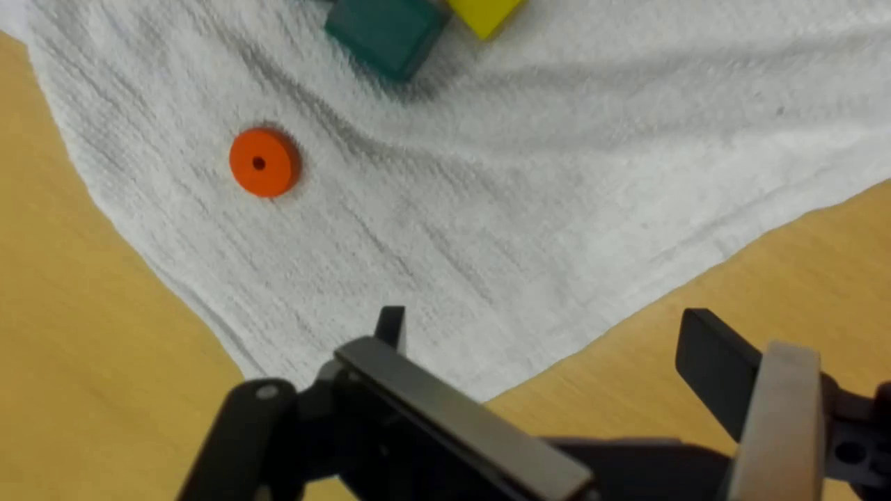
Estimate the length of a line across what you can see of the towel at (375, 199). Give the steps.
True span ~ 39.8 cm
Opposite edges: (94, 199), (844, 199)
Span in pixels = 844 - 94 = 750 px
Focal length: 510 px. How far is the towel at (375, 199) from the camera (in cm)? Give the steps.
Depth = focal length * true span / span in pixels = 510 * 39.8 / 750 = 27.1 cm
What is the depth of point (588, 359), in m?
0.29
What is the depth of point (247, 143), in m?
0.27
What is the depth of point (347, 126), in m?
0.26
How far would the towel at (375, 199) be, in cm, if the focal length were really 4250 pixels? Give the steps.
Depth = focal length * true span / span in pixels = 4250 * 39.8 / 750 = 225.5 cm
